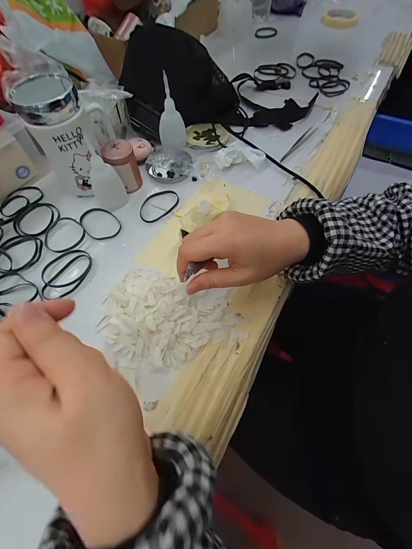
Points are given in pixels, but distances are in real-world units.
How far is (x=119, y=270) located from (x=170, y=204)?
0.13 metres

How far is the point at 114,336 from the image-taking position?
11.31 inches

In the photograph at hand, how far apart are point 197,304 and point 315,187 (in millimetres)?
270

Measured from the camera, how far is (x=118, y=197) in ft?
1.24

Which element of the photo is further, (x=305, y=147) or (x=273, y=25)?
(x=273, y=25)

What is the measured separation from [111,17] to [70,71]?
27.2 cm

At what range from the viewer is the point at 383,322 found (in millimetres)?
478

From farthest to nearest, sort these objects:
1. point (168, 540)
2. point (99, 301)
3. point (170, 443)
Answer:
point (99, 301)
point (170, 443)
point (168, 540)

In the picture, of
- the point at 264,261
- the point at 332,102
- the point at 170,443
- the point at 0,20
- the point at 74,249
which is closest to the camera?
the point at 170,443

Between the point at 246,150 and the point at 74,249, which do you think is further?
the point at 246,150

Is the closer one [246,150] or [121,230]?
[121,230]

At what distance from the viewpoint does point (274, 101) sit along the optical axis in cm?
54.2

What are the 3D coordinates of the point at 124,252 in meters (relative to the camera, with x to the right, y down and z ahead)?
(-0.115, -0.030, 0.349)

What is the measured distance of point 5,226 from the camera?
367 millimetres

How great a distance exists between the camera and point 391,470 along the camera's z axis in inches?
16.07

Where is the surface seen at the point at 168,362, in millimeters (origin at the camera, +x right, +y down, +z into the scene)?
(-41, 98, 275)

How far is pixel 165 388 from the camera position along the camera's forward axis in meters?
0.27

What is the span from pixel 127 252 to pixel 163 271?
0.209ft

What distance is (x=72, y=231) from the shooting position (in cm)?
36.1

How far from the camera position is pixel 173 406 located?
0.26 metres

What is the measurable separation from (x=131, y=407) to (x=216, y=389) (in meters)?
0.15

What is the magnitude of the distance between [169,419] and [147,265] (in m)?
0.19

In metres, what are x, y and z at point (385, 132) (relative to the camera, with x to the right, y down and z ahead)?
(0.481, -0.380, 0.665)
